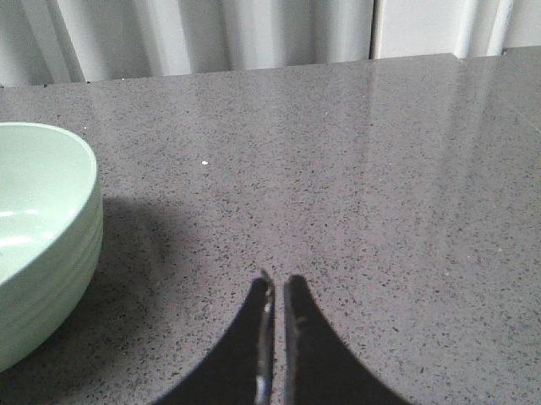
<question>For this image, determine the depth of the spot at column 479, row 168. (in cm) Format: JSON</question>
<answer>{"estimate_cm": 38.3}</answer>
<question>Please compute the straight-line distance between the spot at column 329, row 261 and the spot at column 492, row 231. (in cm) Format: JSON</question>
<answer>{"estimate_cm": 12.8}</answer>
<question>Measure how far the spot at column 303, row 251 and the spot at column 219, row 79 are from each other. (in cm) Format: JSON</question>
<answer>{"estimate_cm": 36.2}</answer>
<question>Compute the depth of the spot at column 428, row 234 in camera coordinates. (in cm) Format: JSON</question>
<answer>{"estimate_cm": 31.9}</answer>
<question>If I'm looking through this camera, how far away is the spot at column 492, row 231 (cm)? Format: JSON</question>
<answer>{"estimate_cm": 31.8}</answer>
